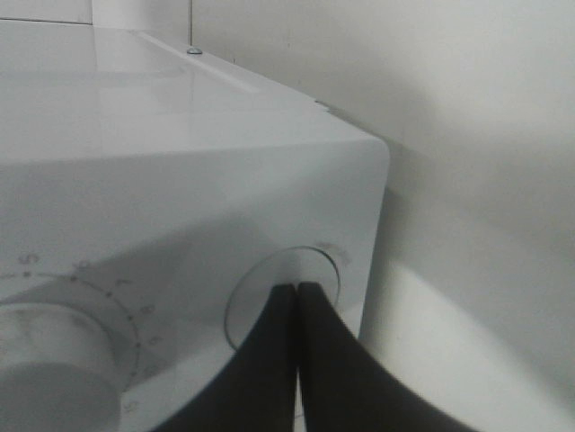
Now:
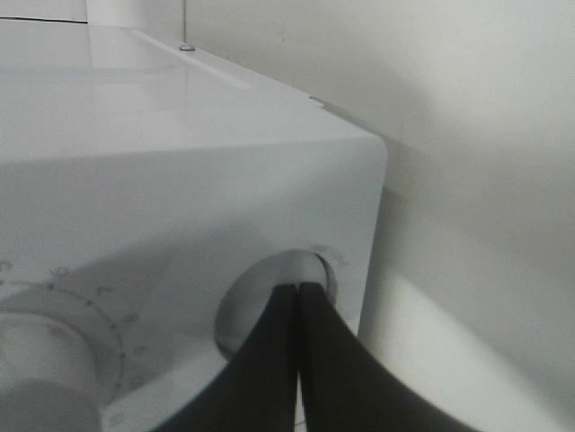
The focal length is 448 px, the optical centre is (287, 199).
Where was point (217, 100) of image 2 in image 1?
[227, 103]
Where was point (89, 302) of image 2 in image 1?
[108, 294]
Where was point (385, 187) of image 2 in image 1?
[388, 187]
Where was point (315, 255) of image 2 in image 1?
[319, 251]
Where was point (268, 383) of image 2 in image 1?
on the gripper
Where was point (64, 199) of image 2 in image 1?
[86, 197]
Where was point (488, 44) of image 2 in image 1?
[485, 51]
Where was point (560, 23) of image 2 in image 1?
[553, 32]
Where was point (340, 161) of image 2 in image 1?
[344, 162]
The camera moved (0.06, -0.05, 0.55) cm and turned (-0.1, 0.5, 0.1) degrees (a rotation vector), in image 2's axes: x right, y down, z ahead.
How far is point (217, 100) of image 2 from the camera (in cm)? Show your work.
In image 1: (227, 103)
Lens distortion: small
With the camera's turn undone = (227, 103) rotated by (0.1, -0.5, -0.1) degrees = (223, 102)
Parallax in x = 223 - 217 = 6 px, too small to triangulate
Estimated depth ≈ 13.0 cm
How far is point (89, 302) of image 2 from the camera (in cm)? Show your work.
In image 1: (108, 294)
Lens distortion: small
With the camera's turn undone = (108, 294) rotated by (0.1, -0.5, -0.1) degrees = (104, 294)
Parallax in x = 104 - 89 = 15 px
Pixels from centre = 104 - 287 = -183 px
Depth = (focal length · move right - pixels from centre · move ahead) / parallax = (448 · 0.06 - (-183) · 0.55) / 15 = (26.88 - (-100.65)) / 15 = 127.53 / 15 = 8.5 cm
